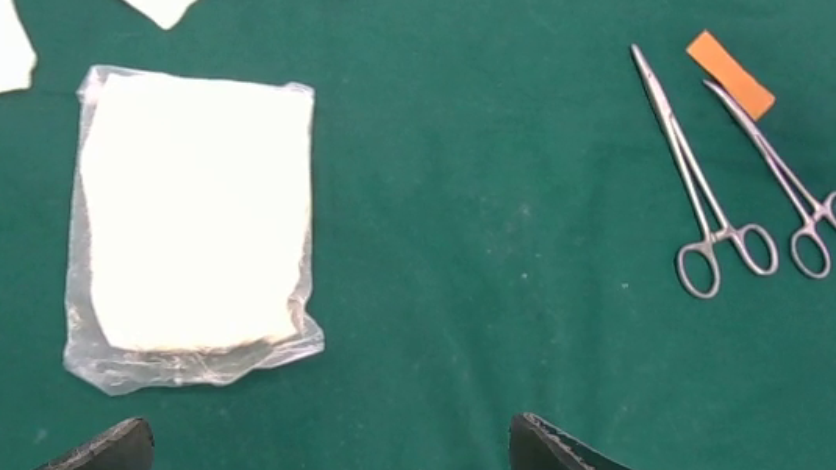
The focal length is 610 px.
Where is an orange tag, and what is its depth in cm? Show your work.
Location: (707, 52)
Edges: (696, 40), (766, 111)
Span in the image = sqrt((766 - 696)^2 + (111 - 40)^2) = 100 px
Real span: about 5.7 cm
Depth = focal length * real span / span in the image = 610 * 5.7 / 100 = 34.8 cm
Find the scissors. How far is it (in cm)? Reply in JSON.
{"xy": [727, 231], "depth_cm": 31.5}
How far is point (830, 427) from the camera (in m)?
0.308
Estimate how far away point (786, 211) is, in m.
0.333
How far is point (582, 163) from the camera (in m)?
0.299
